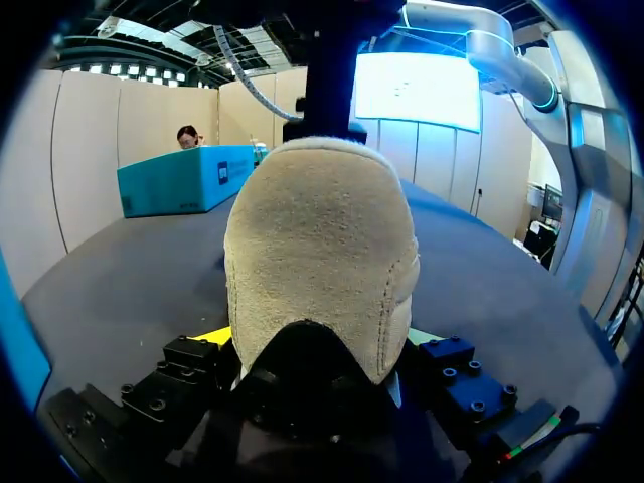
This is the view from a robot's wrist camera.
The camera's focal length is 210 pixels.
Query: How far is the surface at (232, 203) from me, looking through this camera?
A: 239 mm
B: 1711 mm
C: 888 mm
D: 461 mm
Result: D
Query: The surface at (365, 346) or the surface at (425, 149): which one is farther away from the camera?
A: the surface at (425, 149)
B: the surface at (365, 346)
Result: A
Query: How far apart, point to point, are the surface at (336, 297) and the surface at (416, 307)?
A: 13 mm
B: 28 mm
C: 135 mm
D: 62 mm
Result: C
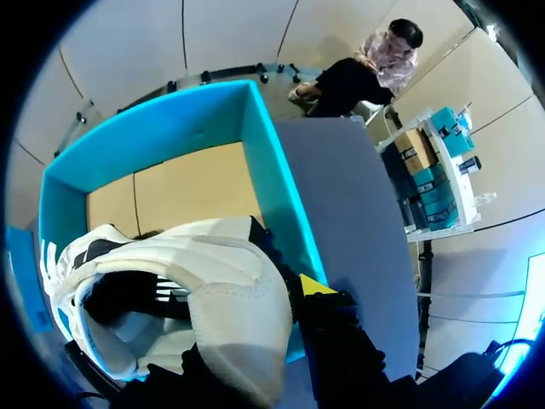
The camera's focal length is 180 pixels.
Query: How far is the surface at (136, 175) from me, looking through this camera?
A: 231 mm
B: 114 mm
C: 470 mm
D: 56 mm
Result: A
Query: The surface at (159, 112) or the surface at (231, 77): which one is farther away from the camera?
A: the surface at (231, 77)
B: the surface at (159, 112)
Result: A
Query: How far apart, point to point, are the surface at (292, 104) and the surface at (389, 313)?
A: 1549 mm
B: 3040 mm
Result: A
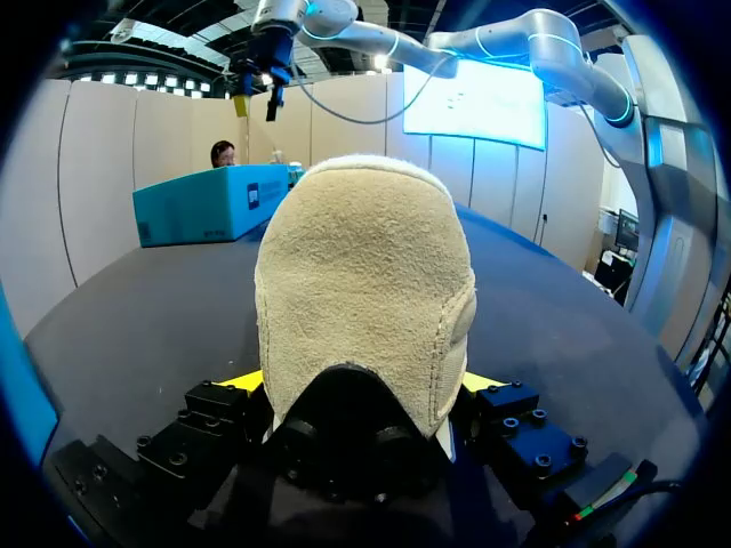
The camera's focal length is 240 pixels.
Query: How far is the surface at (481, 219) from me, looking through this camera?
A: 650 mm
B: 915 mm
Result: A
Query: The surface at (548, 231) or the surface at (507, 143): which one is farther away from the camera?
A: the surface at (507, 143)
B: the surface at (548, 231)
Result: B
Query: How far apart, point to point, are the surface at (481, 219) and the surface at (209, 143)?
A: 1903 mm
B: 2735 mm
Result: B
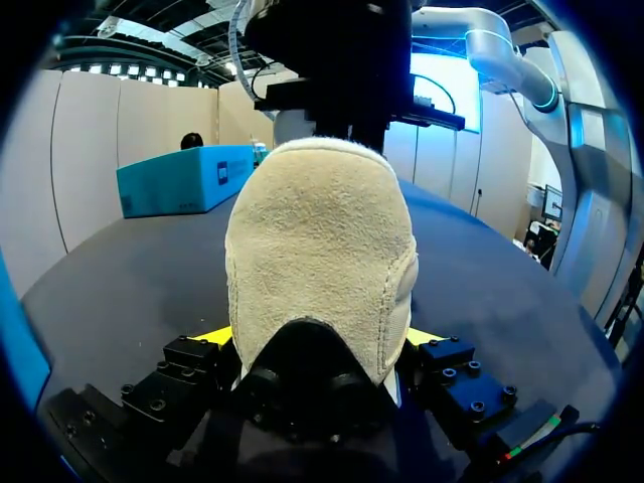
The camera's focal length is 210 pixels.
Query: How far is the surface at (309, 328) from me, looking through this camera?
A: 180 mm
B: 129 mm
C: 65 mm
D: 92 mm
Result: C
Query: The surface at (407, 289) or the surface at (438, 215): which one is farther away from the camera?
A: the surface at (438, 215)
B: the surface at (407, 289)
Result: A
Query: How far apart, point to point, are the surface at (230, 335) and the surface at (438, 215)?
A: 678 mm
B: 470 mm
Result: B
